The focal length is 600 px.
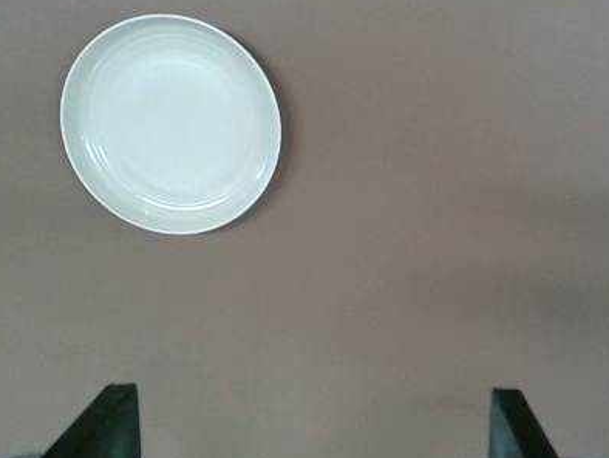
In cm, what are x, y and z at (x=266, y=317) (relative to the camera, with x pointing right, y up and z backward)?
(-3.7, -8.9, -62.1)

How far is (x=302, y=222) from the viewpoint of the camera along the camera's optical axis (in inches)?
22.90

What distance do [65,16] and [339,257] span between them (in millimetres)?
334

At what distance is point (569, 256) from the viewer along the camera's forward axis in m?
0.562

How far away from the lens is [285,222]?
584 mm

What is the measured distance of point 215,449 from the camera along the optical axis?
0.682 meters

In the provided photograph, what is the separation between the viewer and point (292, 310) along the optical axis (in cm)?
61.5

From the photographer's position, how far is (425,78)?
522 millimetres

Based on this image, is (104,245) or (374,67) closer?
(374,67)

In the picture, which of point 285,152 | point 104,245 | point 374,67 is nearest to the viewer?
point 374,67

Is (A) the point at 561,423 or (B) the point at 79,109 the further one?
(A) the point at 561,423

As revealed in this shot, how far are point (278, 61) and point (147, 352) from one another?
1.090 ft

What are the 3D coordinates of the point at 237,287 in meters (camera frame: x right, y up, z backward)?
(-0.066, -0.057, -0.613)

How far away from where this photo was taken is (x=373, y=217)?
22.51 inches

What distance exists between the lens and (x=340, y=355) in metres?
0.626

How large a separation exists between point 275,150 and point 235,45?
0.097 m

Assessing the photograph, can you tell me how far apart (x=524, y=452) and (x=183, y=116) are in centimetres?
48.7

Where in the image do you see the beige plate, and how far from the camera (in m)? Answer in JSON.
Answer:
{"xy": [169, 124], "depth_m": 0.560}
